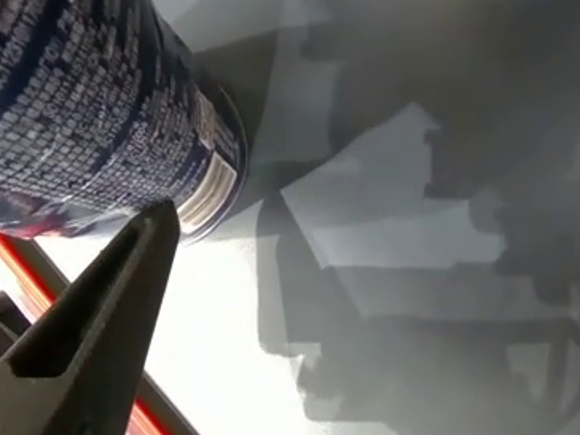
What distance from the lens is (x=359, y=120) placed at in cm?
20.9

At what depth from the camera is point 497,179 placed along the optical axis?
201 mm

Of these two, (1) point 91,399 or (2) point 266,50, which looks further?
(2) point 266,50

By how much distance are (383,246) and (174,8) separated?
128 millimetres

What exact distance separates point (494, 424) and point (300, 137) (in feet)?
0.450

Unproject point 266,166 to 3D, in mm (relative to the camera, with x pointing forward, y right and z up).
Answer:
(210, -8, 20)

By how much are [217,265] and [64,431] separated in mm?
137

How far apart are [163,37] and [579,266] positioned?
175 mm

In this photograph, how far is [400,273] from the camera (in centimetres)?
20.3

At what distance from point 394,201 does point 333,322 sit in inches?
2.11

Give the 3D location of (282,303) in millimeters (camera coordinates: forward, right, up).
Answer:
(205, -2, -34)

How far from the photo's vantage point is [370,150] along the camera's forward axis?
20.8 centimetres

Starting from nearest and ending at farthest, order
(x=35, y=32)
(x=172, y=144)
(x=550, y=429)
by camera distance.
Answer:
(x=35, y=32)
(x=172, y=144)
(x=550, y=429)

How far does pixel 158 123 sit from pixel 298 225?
104mm

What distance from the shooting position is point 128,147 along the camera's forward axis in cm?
10.6

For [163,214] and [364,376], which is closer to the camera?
[163,214]

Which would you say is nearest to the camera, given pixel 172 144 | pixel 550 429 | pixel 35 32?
pixel 35 32

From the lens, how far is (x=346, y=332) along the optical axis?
20.2 centimetres

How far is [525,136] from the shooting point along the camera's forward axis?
19.9 cm

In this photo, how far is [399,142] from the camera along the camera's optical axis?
20.7 cm

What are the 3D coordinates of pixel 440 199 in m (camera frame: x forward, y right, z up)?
(0.204, 0.060, 0.007)

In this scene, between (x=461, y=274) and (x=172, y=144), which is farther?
(x=461, y=274)

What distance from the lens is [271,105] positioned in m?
0.212
